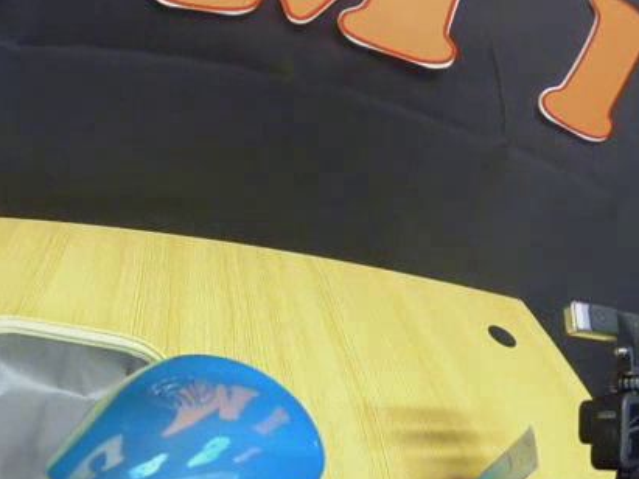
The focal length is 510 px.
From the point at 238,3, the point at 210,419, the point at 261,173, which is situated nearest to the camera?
the point at 210,419

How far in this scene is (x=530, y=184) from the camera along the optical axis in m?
0.777

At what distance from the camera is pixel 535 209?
0.808 metres

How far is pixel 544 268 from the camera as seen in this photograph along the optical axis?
0.896m

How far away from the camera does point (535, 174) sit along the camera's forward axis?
768 millimetres

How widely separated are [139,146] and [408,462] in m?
0.562

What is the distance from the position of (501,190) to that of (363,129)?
0.851 ft

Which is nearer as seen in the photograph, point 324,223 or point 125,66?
point 125,66

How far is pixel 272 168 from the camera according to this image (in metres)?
0.707

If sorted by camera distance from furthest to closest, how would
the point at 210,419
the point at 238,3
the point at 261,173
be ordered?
the point at 261,173
the point at 238,3
the point at 210,419

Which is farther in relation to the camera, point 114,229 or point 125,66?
point 114,229

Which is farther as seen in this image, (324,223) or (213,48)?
(324,223)

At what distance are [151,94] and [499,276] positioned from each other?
0.680m

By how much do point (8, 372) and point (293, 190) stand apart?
48.3 centimetres

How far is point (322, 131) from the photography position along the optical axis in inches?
26.80

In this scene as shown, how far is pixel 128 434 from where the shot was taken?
0.218 ft

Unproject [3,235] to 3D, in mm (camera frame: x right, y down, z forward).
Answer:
(-473, -32, 656)

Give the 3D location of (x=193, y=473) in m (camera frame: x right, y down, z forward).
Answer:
(-0.017, 0.038, 0.062)

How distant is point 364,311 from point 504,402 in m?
0.258

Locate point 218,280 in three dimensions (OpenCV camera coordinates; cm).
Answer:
(-14.5, 6.6, 70.2)

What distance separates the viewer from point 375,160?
0.721 m

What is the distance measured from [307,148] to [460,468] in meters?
0.505

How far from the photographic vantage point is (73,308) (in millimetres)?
551
